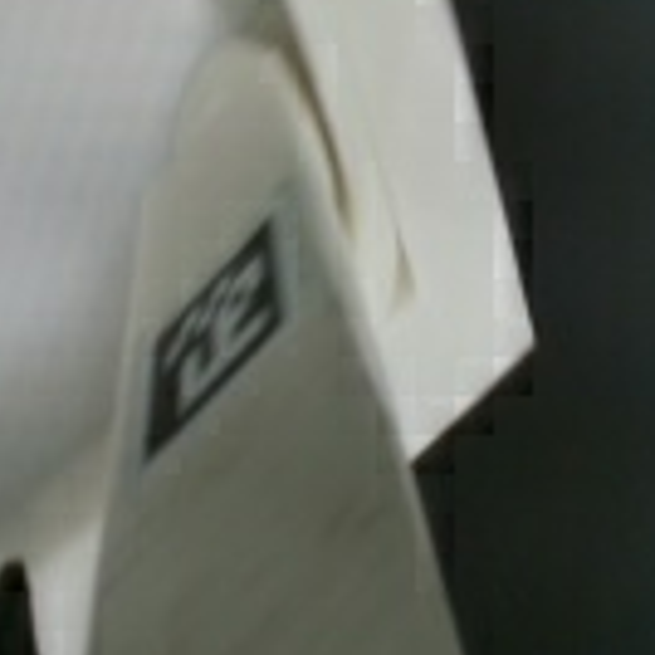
[request] is the camera less than 12 inches away from the spot at (501, 139)
Yes or no?
[reply] yes
[request] How much distance separates the camera from the spot at (584, 207)? Give it in inches. Digits only.
[reply] 7.8
[request] Which of these two is further from the camera: the spot at (520, 109), the spot at (325, 51)?
[reply] spot at (520, 109)
[request] Distance of the spot at (251, 100) from the lens? Give it in inches. Digits only.
[reply] 5.9
[request] I want to know how far the spot at (496, 149) is from the camera. Give it in inches. Digits only.
[reply] 7.5
[request] Need depth of the spot at (628, 271) from the camera. Give it in inches. Digits only.
[reply] 8.1
[request] how far is the spot at (584, 207) from the spot at (496, 149) in real life
Give it in inches. Digits only.
[reply] 1.0
